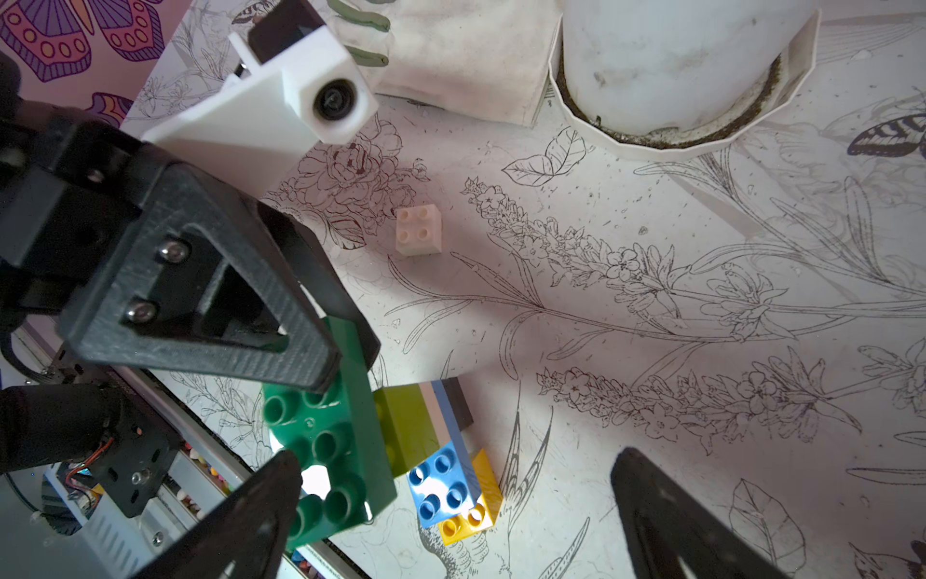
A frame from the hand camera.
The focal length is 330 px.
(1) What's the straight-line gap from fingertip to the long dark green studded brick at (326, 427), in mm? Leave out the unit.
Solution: 45
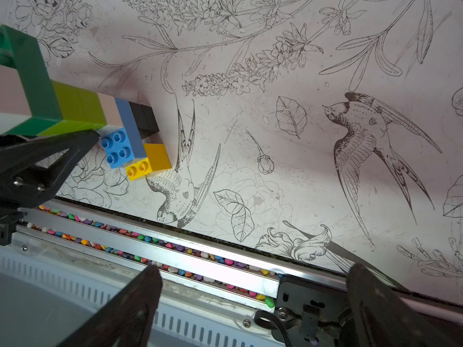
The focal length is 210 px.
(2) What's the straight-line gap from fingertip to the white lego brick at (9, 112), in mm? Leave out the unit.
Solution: 178
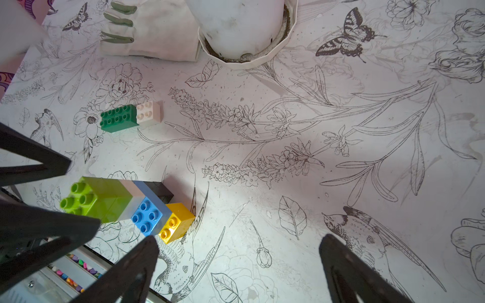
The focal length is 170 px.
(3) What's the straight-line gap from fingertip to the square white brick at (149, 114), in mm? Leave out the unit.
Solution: 257
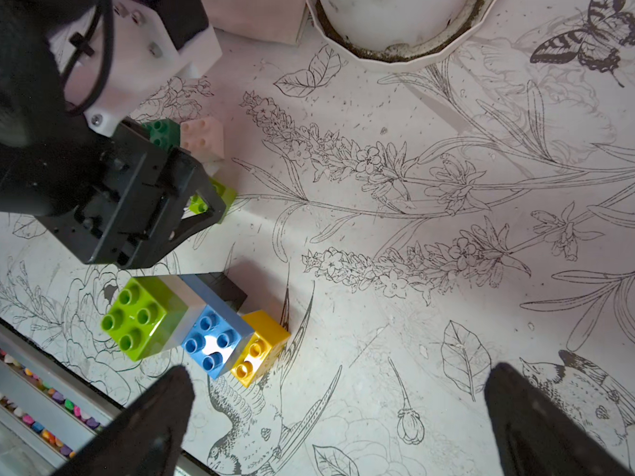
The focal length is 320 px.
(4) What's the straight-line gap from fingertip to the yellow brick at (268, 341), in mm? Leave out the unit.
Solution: 145
